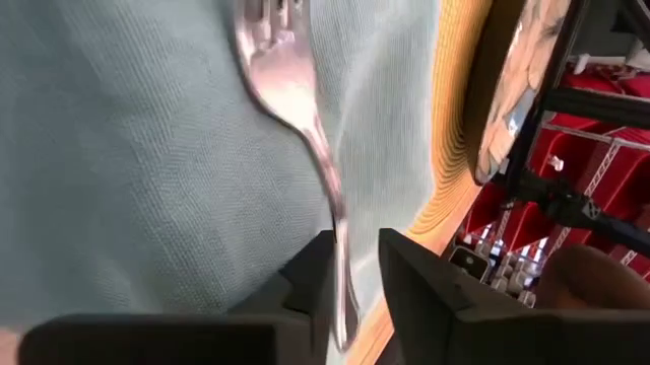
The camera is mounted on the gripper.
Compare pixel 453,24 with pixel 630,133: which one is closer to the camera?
Looks like pixel 453,24.

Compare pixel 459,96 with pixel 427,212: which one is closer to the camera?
Looks like pixel 459,96.

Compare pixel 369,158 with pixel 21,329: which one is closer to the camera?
Looks like pixel 21,329.

